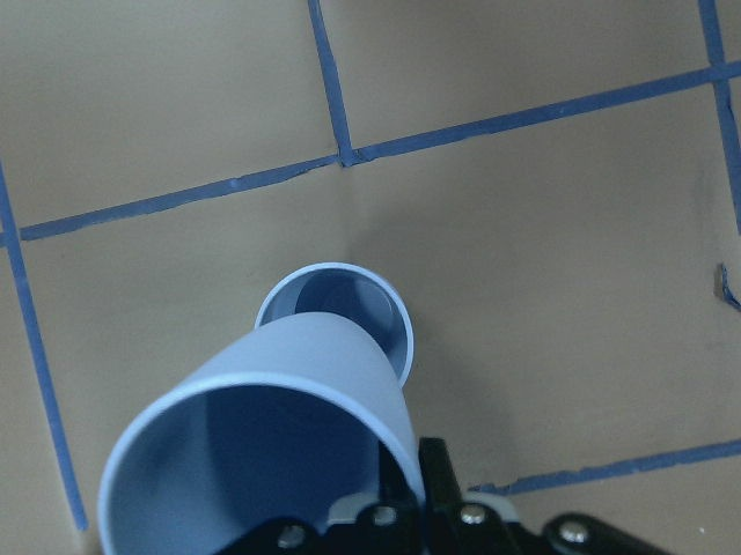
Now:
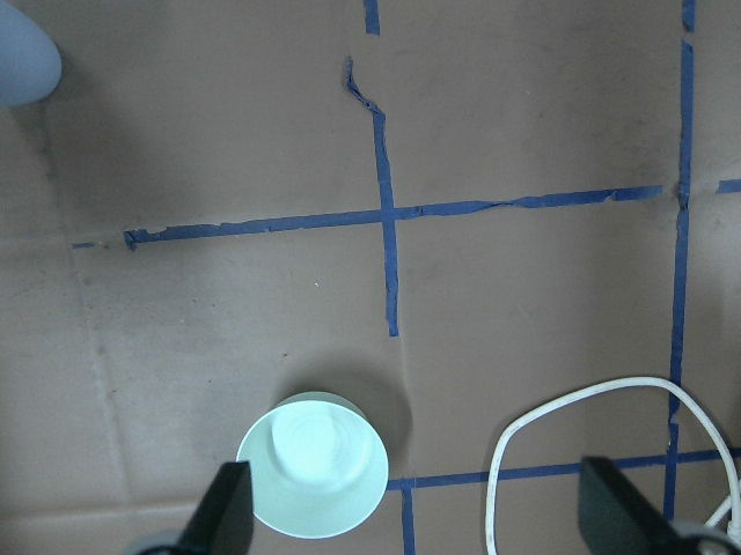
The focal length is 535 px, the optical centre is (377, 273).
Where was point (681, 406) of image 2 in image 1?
out of view
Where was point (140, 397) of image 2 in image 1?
out of view
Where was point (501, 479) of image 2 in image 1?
out of view
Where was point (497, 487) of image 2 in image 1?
out of view
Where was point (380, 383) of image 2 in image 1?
out of view
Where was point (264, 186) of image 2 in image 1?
[632, 420]
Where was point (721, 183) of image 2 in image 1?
out of view
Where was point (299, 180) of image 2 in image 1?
[674, 409]
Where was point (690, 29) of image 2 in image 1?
out of view
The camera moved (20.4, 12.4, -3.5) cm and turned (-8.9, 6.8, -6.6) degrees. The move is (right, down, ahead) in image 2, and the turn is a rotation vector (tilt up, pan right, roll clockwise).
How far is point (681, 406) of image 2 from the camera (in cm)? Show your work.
In image 1: out of view, so can't triangulate
Depth ≈ 46.6 cm
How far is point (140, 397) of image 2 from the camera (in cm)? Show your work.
In image 1: out of view, so can't triangulate
Depth ≈ 44.8 cm
